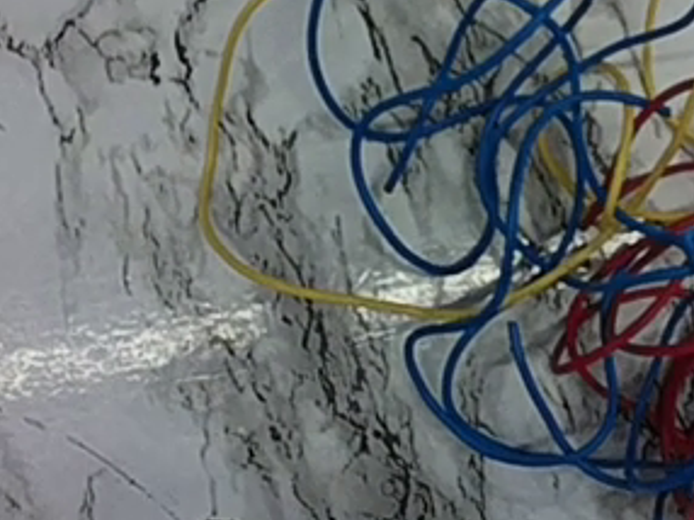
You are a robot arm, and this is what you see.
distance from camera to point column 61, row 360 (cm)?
17.0 cm
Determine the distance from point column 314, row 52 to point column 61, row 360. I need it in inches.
3.3 in
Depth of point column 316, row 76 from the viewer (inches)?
6.6 in
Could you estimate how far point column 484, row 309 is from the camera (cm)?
17.1 cm
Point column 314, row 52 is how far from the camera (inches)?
6.8 in
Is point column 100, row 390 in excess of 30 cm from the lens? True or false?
false
